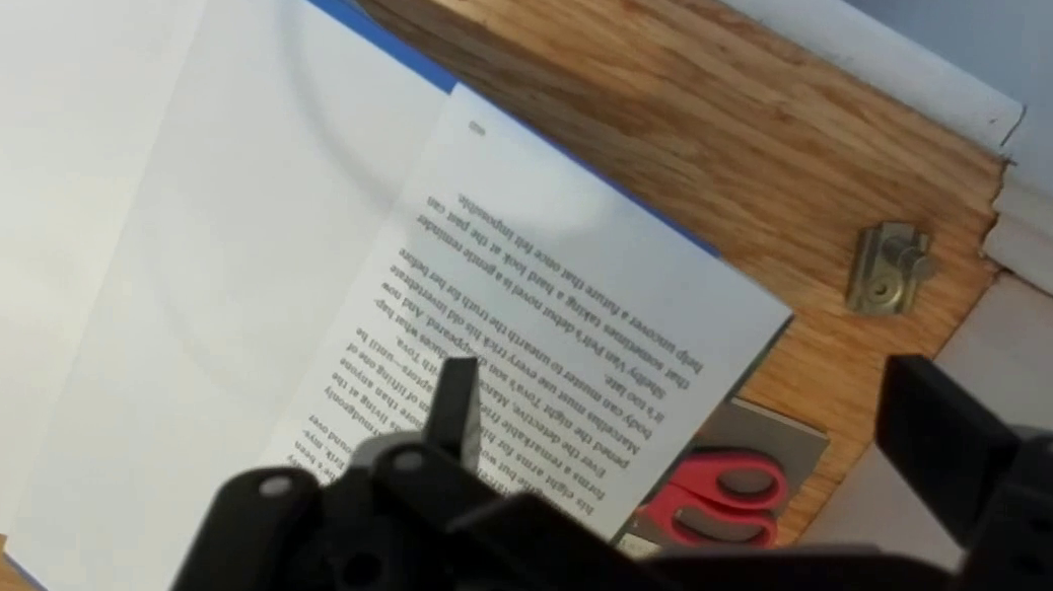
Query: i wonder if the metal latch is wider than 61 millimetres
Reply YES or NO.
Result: NO.
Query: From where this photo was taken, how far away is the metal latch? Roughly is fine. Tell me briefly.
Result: Relative to the camera, the metal latch sits at a depth of 269 millimetres.
